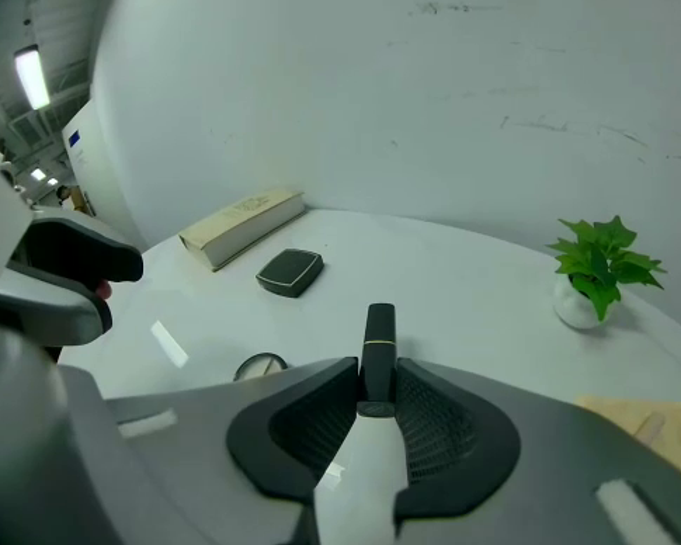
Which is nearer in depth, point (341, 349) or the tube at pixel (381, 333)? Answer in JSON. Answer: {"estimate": "tube at pixel (381, 333)"}
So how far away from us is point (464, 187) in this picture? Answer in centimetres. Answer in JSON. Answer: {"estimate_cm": 26.5}
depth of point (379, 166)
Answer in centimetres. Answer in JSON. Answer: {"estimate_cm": 31.9}
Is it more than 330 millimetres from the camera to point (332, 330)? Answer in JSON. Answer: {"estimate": false}
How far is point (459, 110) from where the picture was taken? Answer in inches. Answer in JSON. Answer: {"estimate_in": 8.1}
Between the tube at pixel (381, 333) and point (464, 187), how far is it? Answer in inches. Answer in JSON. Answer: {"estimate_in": 10.5}
